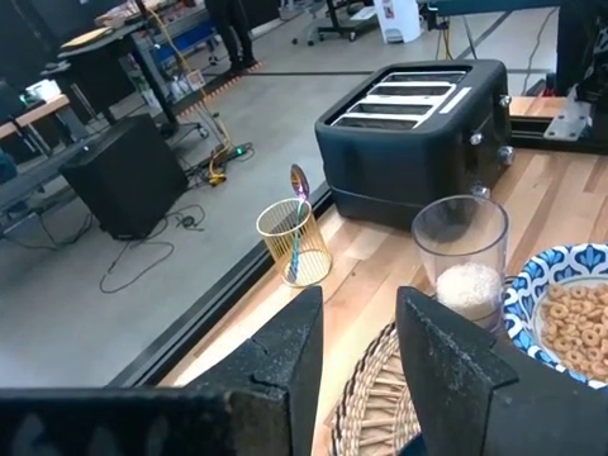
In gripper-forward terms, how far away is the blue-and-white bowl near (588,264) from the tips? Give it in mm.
About 306 millimetres.
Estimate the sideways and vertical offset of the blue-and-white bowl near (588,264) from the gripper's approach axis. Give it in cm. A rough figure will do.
28 centimetres right; 13 centimetres down.
